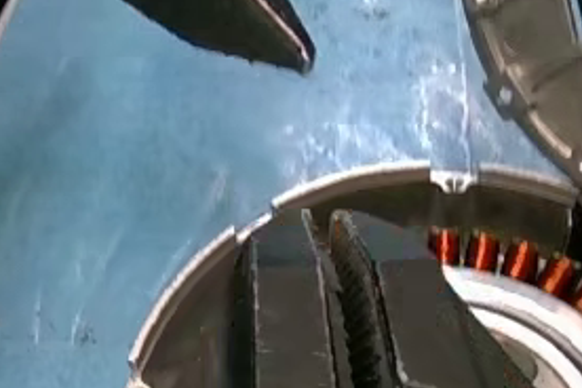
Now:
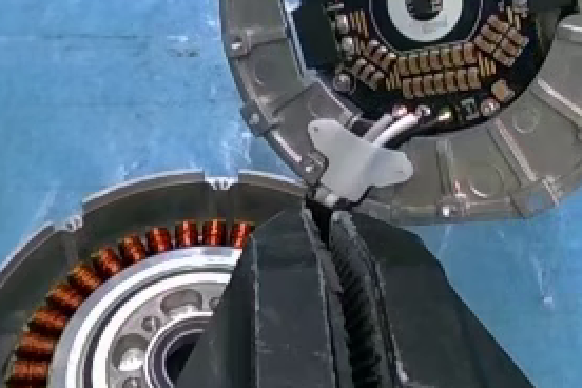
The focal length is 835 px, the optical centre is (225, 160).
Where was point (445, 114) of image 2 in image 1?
out of view
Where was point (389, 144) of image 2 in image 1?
out of view
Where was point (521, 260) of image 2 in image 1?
out of view
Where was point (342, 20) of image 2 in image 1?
out of view
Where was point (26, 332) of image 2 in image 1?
hidden
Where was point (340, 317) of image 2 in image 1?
on the gripper
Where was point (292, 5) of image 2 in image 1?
out of view
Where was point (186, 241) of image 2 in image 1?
hidden
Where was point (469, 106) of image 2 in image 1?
out of view
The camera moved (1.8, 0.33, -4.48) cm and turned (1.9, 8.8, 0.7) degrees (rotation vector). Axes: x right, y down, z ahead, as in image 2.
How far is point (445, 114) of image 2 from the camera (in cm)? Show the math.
Same point in image 1: out of view, so can't triangulate
Depth by eye ~ 16.9 cm
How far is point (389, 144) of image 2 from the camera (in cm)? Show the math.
Same point in image 1: out of view, so can't triangulate
Depth by eye ~ 17.2 cm
